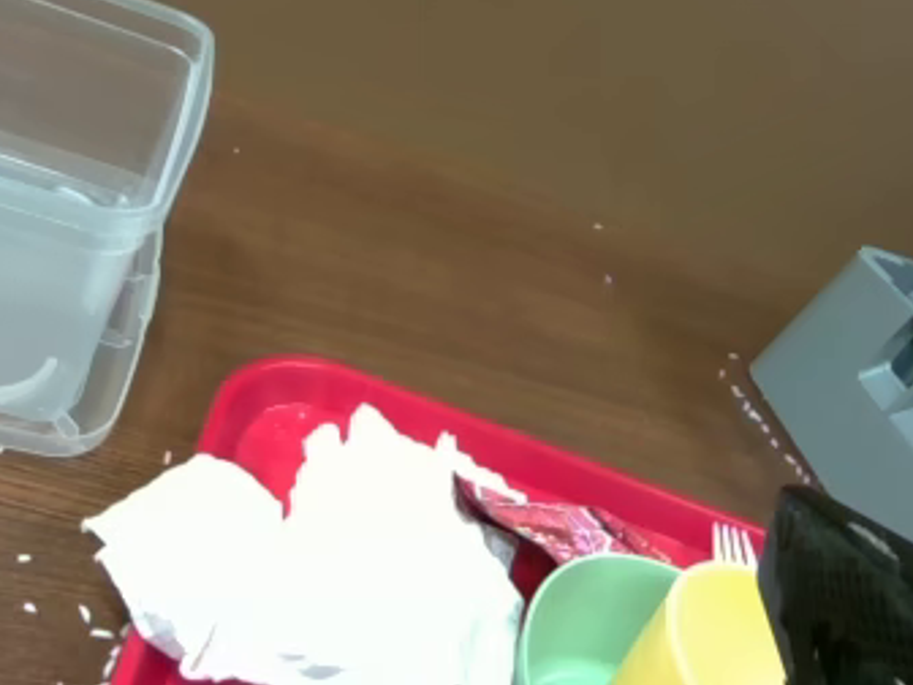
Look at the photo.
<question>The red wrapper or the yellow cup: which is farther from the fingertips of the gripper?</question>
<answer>the red wrapper</answer>
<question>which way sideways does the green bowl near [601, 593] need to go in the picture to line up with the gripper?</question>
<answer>left</answer>
